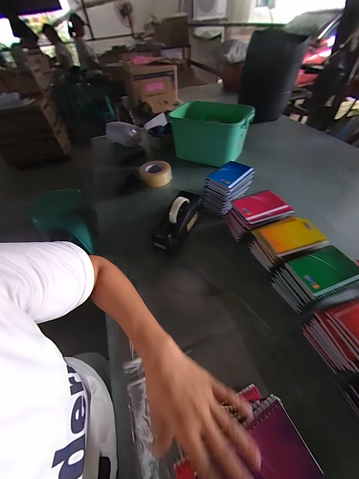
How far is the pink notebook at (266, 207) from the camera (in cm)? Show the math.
Opposite edges: (232, 204), (293, 212)
Real span ≈ 17.6 cm
Apparent span = sqrt((293 - 232)^2 + (212 - 204)^2) = 62 px
Focal length ≈ 180 px
Distance from the camera = focal length * real span / apparent span = 180 * 17.6 / 62 = 51.1 cm
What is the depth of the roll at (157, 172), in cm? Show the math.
Opposite edges: (139, 173), (172, 173)
Real span ≈ 14.1 cm
Apparent span = 172 - 139 = 33 px
Distance from the camera = focal length * real span / apparent span = 180 * 14.1 / 33 = 76.9 cm
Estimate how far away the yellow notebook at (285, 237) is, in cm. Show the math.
Opposite edges: (252, 232), (327, 241)
Real span ≈ 18.7 cm
Apparent span = sqrt((327 - 252)^2 + (241 - 232)^2) = 76 px
Distance from the camera = focal length * real span / apparent span = 180 * 18.7 / 76 = 44.3 cm
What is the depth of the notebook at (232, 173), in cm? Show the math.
Opposite edges: (206, 182), (253, 169)
Real span ≈ 15.5 cm
Apparent span = sqrt((253 - 206)^2 + (182 - 169)^2) = 49 px
Distance from the camera = focal length * real span / apparent span = 180 * 15.5 / 49 = 56.9 cm
